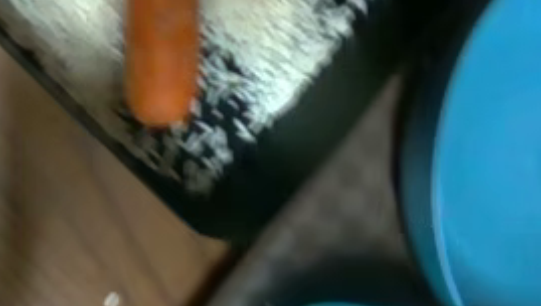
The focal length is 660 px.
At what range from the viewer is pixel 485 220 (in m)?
0.342

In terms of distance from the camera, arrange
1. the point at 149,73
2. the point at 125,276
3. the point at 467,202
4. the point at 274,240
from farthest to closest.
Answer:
the point at 467,202 > the point at 274,240 > the point at 125,276 > the point at 149,73

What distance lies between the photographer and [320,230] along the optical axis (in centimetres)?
29.9

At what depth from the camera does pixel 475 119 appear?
13.08 inches

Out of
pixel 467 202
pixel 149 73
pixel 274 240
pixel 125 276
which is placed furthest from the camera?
pixel 467 202

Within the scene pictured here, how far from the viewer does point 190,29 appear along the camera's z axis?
0.762 ft

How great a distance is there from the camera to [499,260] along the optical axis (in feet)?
1.141

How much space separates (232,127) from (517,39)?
15.5 cm

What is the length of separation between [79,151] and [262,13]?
0.094m

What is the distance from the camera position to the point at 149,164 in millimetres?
257

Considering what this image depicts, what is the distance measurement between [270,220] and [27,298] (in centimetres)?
10.5

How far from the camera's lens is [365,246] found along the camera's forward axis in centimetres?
31.1

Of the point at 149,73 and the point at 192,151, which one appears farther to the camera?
the point at 192,151

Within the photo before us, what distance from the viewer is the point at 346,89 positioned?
0.972ft

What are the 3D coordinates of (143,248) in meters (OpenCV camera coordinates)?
(-0.052, 0.038, 0.262)

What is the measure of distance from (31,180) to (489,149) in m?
0.222

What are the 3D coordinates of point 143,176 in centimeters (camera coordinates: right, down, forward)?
(-5.0, 0.9, 25.4)

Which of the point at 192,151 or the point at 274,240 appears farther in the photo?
the point at 274,240

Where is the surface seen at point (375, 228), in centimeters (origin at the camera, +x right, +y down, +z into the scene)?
(4.7, 3.4, 31.3)

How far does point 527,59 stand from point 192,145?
0.182m

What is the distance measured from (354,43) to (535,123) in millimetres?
117

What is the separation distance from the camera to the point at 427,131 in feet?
0.933

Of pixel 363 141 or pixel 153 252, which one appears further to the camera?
pixel 363 141
